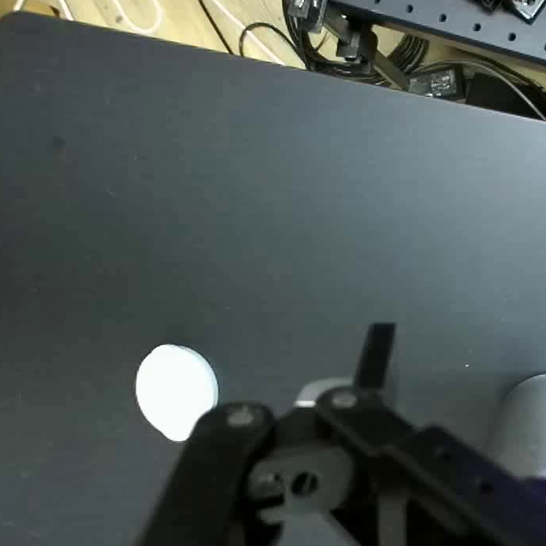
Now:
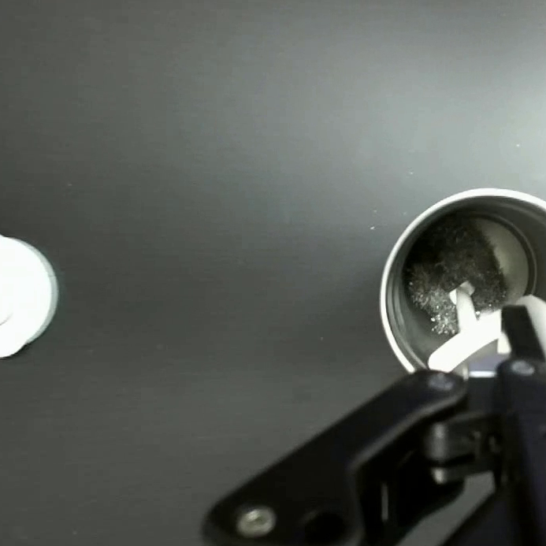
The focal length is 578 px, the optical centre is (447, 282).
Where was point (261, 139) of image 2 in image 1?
[376, 280]
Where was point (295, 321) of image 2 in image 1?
hidden
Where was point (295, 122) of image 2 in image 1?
[404, 267]
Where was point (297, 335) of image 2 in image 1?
hidden
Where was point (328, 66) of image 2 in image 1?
[434, 219]
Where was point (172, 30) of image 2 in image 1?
[306, 183]
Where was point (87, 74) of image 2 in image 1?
[240, 219]
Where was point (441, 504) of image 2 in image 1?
on the gripper
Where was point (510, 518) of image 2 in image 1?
on the gripper
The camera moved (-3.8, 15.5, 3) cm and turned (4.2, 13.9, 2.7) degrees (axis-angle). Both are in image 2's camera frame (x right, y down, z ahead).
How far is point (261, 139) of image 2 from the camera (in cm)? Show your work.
In image 1: (376, 280)
Lens distortion: small
With the camera's turn undone = (376, 280) rotated by (-4.2, -13.9, -2.7) degrees = (227, 331)
Disparity in y = 331 - 139 = 192 px
Pixels from centre = 331 - 282 = 49 px
Depth = (focal length * move down - pixels from centre * move ahead) / disparity = (578 * 15.5 - 49 * 3) / 192 = (8959 - 147) / 192 = 8812 / 192 = 45.9 cm
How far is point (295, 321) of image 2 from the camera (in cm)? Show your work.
In image 1: hidden, so can't triangulate
Depth ~ 46.0 cm
